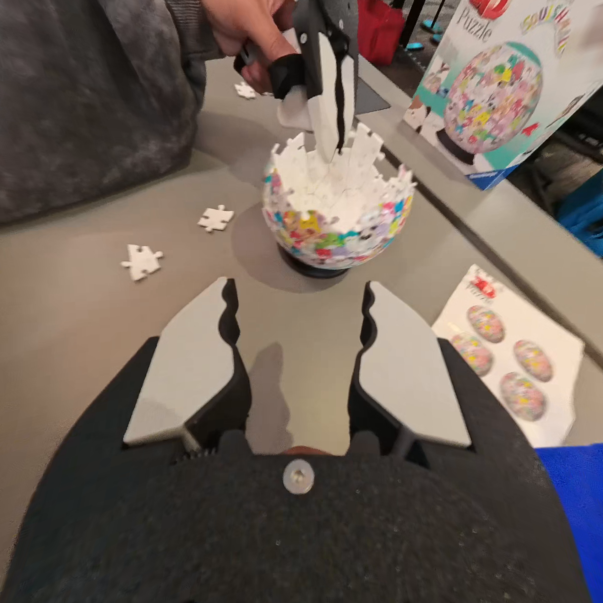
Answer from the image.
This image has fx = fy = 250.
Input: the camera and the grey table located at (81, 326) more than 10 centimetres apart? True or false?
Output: true
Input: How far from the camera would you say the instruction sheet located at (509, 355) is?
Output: about 27.0 centimetres
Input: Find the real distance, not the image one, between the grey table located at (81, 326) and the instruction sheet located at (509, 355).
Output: about 40.9 centimetres
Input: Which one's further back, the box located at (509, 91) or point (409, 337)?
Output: the box located at (509, 91)
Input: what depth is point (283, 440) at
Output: about 19.9 centimetres
